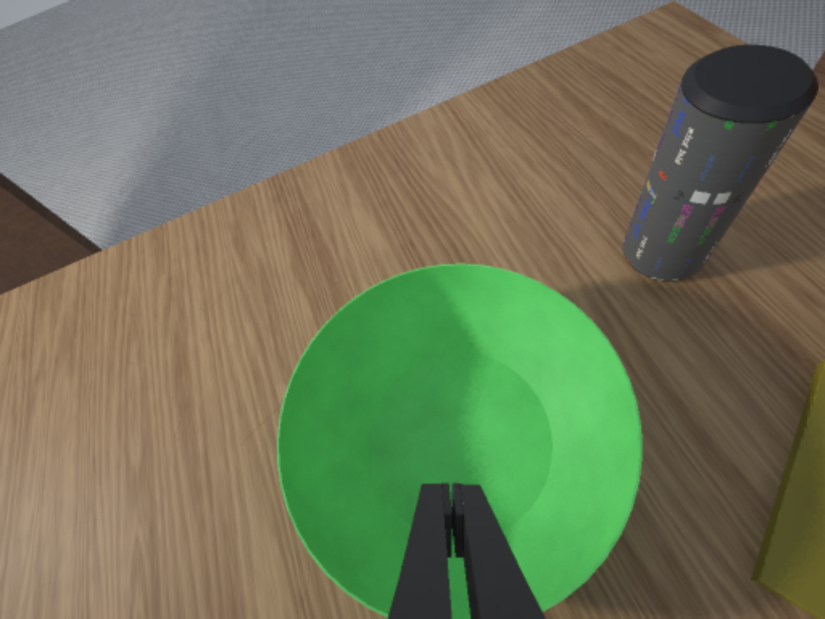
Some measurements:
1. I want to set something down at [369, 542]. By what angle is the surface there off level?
approximately 51 deg
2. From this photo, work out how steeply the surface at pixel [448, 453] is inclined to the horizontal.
approximately 0 deg
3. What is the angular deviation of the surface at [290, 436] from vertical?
approximately 11 deg
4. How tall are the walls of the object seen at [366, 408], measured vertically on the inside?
approximately 5.6 cm
